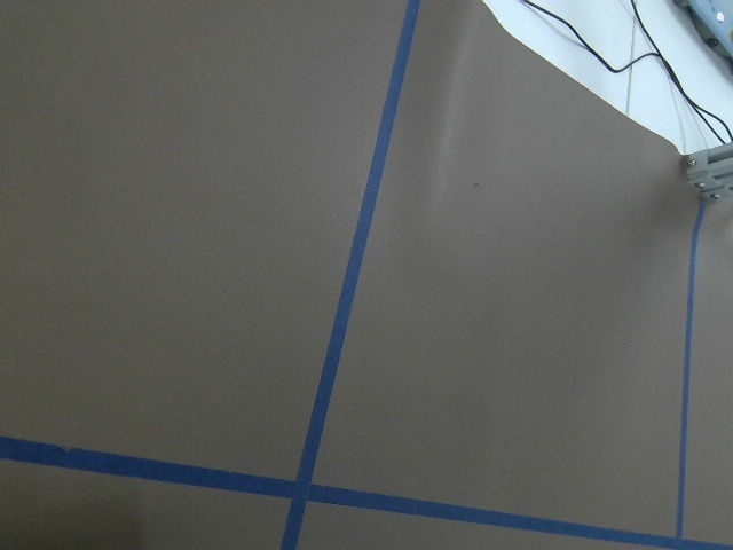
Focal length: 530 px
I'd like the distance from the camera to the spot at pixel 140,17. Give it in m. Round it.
Approximately 0.31 m.
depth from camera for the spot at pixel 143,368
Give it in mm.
291 mm, roughly.
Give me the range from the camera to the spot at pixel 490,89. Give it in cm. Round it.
About 45 cm from the camera.
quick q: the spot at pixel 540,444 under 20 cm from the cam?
no
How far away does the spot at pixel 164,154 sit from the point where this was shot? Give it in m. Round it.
I'd estimate 0.31 m.
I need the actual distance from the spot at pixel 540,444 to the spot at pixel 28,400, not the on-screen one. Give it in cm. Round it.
Approximately 36 cm.
